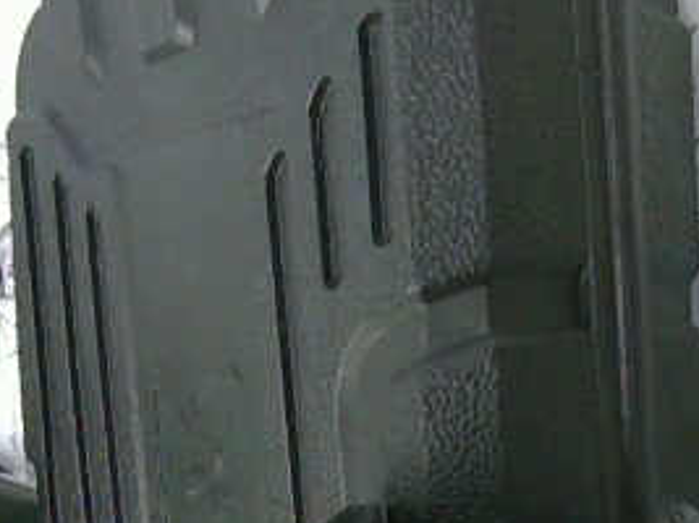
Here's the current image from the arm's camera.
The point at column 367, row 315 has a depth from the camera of 14.6 cm.
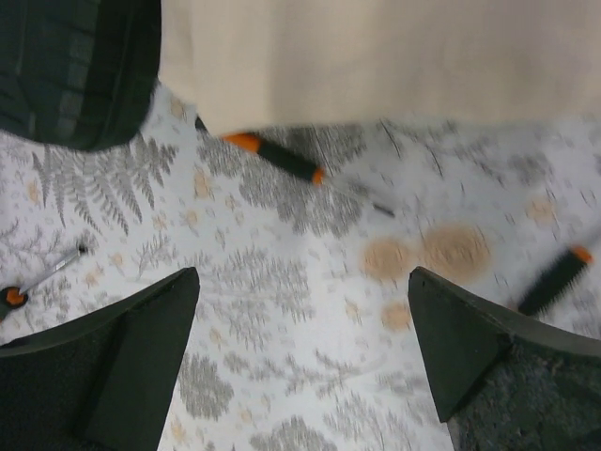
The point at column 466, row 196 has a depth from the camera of 21.2 cm.
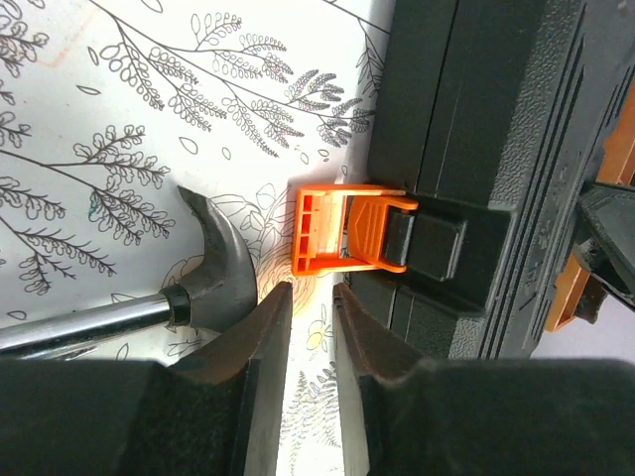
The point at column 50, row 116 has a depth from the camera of 9.0 cm.
